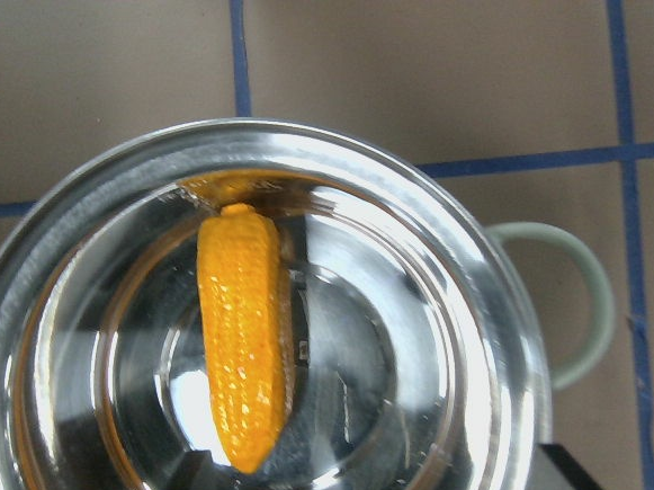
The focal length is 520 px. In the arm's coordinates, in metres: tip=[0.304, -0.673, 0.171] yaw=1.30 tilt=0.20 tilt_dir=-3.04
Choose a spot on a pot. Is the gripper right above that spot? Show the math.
Pot: at (422, 410)
Spot straight below the gripper: (371, 395)
Offset right in the image ~ 0.028 m
Offset up in the image ~ -0.006 m
Image right, in the arm's axes = (cos(yaw), sin(yaw)) = (cos(1.30), sin(1.30)) = (0.267, 0.964)
Image up, in the arm's axes = (-sin(yaw), cos(yaw)) = (-0.964, 0.267)
Move = offset right * image right + offset up * image up = 0.028 * (0.267, 0.964) + (-0.006) * (-0.964, 0.267) = (0.013, 0.025) m
Target = tip + move = (0.304, -0.673) + (0.013, 0.025) = (0.317, -0.648) m
Distance to move = sqrt(0.013**2 + 0.025**2) = 0.028 m
Lined up (within 0.02 m)? 0.028 >= 0.02, so no
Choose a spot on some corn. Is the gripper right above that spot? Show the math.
Corn: at (236, 254)
Spot straight below the gripper: (371, 395)
Offset right in the image ~ -0.062 m
Offset up in the image ~ 0.075 m
Image right, in the arm's axes = (cos(yaw), sin(yaw)) = (cos(1.30), sin(1.30)) = (0.267, 0.964)
Image up, in the arm's axes = (-sin(yaw), cos(yaw)) = (-0.964, 0.267)
Move = offset right * image right + offset up * image up = -0.062 * (0.267, 0.964) + 0.075 * (-0.964, 0.267) = (-0.089, -0.040) m
Target = tip + move = (0.304, -0.673) + (-0.089, -0.040) = (0.215, -0.713) m
Distance to move = sqrt((-0.089)**2 + (-0.040)**2) = 0.098 m
Lined up (within 0.02 m)? 0.098 >= 0.02, so no
